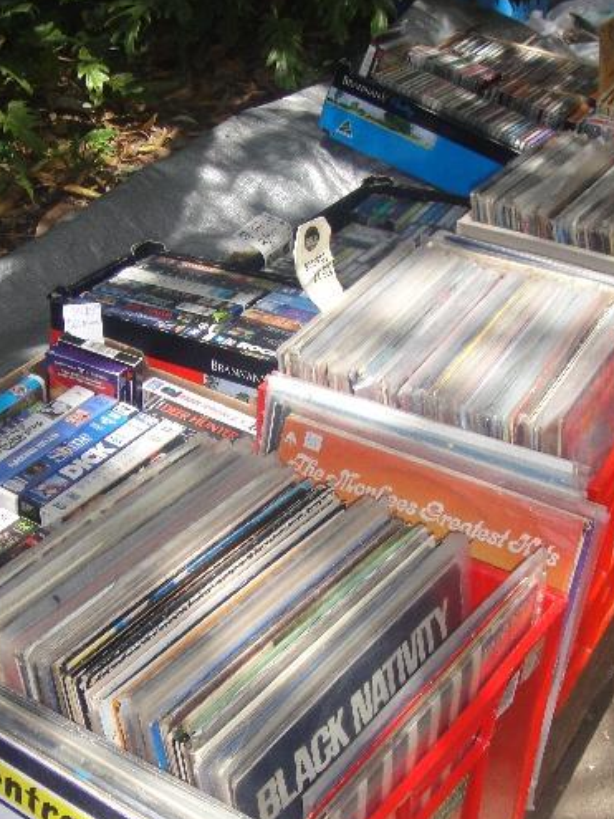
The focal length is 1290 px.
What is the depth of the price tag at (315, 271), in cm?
246.9
